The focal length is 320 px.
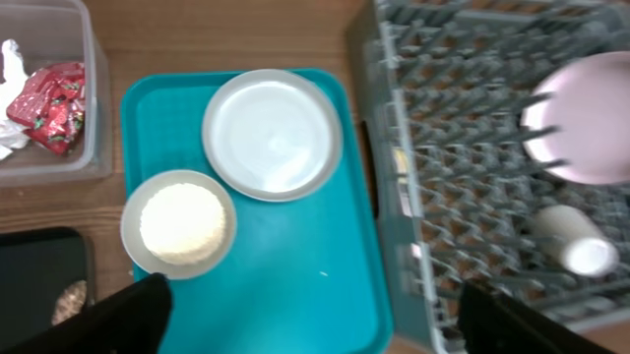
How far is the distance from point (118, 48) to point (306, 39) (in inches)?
10.36

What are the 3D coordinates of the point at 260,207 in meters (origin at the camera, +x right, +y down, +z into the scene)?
(-0.074, 0.040, 0.425)

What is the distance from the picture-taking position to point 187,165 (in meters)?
0.41

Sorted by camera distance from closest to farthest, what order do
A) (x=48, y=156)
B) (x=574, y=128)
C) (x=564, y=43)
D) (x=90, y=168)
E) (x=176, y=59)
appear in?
(x=90, y=168) → (x=48, y=156) → (x=176, y=59) → (x=574, y=128) → (x=564, y=43)

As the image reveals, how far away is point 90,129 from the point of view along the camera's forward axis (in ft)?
0.99

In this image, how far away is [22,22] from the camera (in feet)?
1.09

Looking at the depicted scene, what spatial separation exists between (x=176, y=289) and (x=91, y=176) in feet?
0.55

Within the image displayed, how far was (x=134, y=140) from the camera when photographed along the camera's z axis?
0.40 metres

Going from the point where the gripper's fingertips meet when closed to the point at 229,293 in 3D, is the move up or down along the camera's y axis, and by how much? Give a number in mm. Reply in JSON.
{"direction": "down", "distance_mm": 110}

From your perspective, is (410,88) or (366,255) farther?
(410,88)

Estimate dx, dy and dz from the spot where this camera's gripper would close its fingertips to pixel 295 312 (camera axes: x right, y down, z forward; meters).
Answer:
(-0.025, 0.139, 0.315)

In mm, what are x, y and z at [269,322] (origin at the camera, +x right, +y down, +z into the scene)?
(-59, 181, 400)

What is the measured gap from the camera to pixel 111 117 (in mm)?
399

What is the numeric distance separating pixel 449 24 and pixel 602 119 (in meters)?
0.27

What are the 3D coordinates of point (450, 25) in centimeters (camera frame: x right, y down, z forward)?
(22.0, -25.1, 52.1)

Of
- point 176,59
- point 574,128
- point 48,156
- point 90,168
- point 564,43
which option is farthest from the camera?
point 564,43

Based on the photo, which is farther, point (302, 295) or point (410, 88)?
point (410, 88)

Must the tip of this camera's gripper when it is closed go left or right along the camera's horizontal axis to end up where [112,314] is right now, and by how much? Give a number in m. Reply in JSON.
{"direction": "left", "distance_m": 0.043}

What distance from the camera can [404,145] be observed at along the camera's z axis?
38.8 cm

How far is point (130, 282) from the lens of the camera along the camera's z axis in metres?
0.37

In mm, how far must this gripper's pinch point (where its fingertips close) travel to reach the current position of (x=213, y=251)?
322

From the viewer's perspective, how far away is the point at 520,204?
52.0 centimetres

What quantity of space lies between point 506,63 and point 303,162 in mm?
415

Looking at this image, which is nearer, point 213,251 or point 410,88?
point 213,251

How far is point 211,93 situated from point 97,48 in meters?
0.14

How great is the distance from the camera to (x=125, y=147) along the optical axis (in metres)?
0.39

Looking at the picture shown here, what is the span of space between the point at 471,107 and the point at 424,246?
275mm
